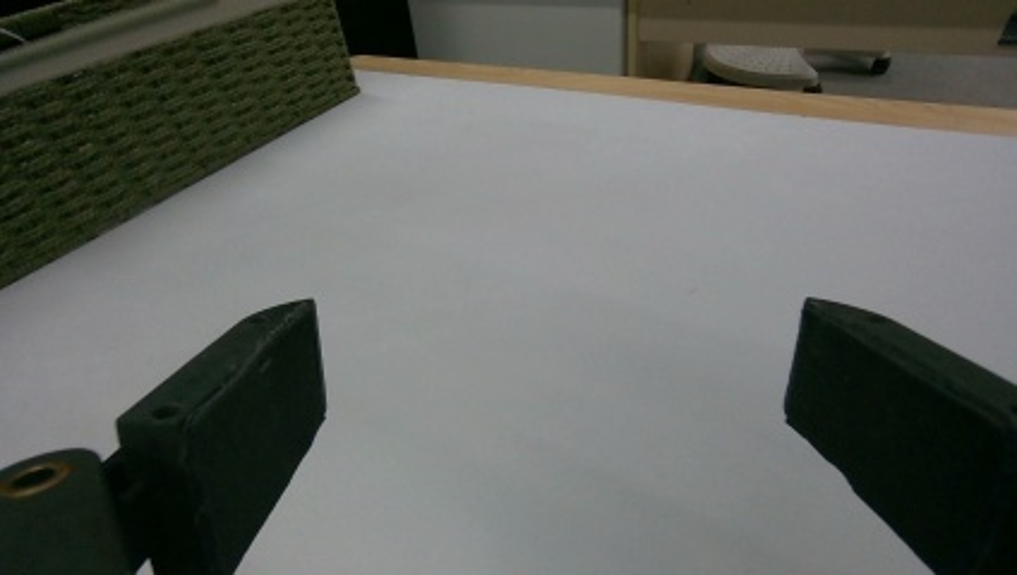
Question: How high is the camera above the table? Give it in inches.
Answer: 7.3 inches

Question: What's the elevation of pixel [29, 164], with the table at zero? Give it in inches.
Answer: 2.5 inches

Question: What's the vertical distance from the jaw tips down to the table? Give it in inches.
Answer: 4.2 inches

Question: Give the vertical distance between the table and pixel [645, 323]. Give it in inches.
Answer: 0.0 inches

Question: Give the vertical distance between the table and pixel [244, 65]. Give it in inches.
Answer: 2.7 inches

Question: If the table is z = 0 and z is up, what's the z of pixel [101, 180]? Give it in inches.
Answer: 1.5 inches

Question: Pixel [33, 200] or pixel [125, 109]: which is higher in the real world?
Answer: pixel [125, 109]

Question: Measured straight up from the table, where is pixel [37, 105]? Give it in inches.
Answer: 3.7 inches

